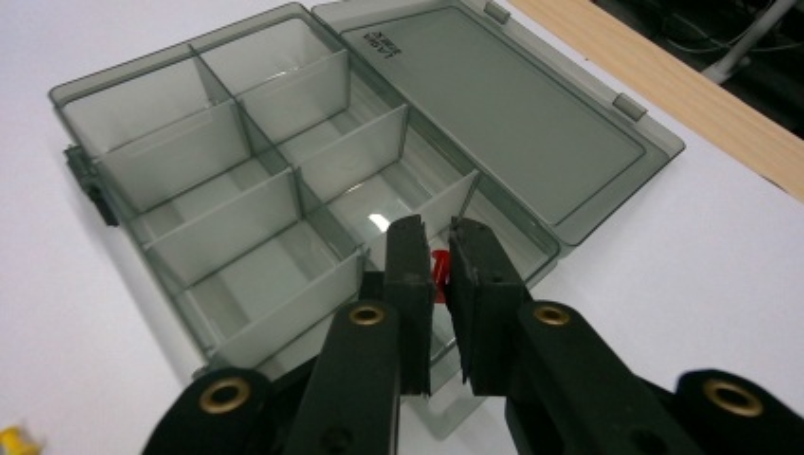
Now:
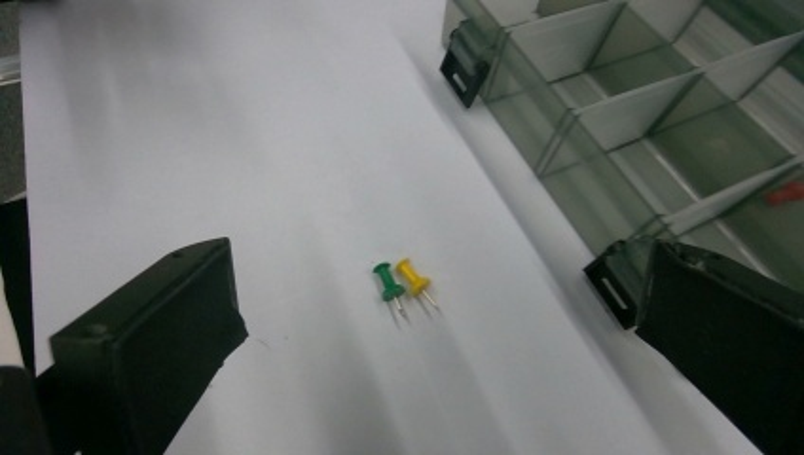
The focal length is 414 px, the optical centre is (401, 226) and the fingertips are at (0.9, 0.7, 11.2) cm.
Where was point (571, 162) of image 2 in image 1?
[173, 288]
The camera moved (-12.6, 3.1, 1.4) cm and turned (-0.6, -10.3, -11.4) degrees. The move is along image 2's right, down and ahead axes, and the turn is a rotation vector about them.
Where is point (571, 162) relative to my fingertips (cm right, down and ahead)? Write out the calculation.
Same point in image 1: (173, 288)
Lens distortion: small
With the camera's turn undone = (173, 288) rotated by (0.6, 10.3, 11.4) degrees = (255, 243)
Disparity in x = 255 - 571 = -316 px
Pixels from centre = 255 - 401 = -146 px
Depth = (focal length * move right - pixels from centre * move ahead) / disparity = (414 * (-12.6) - (-146) * 1.4) / (-316) = (-5216.4 - (-204.4)) / (-316) = -5012 / (-316) = 15.9 cm
Right of the camera = (x - centre x) * depth / focal length = (571 - 401) * 15.9 / 414 = 6.5 cm
Down from the camera = (y - centre y) * depth / focal length = (162 - 226) * 15.9 / 414 = -2.5 cm
From the fingertips = (right, down, depth) - fingertips = (6.5, -2.5, 15.9) - (0.9, 0.7, 11.2) = (5.6, -3.2, 4.7) cm
Is that point where the fingertips would close? no
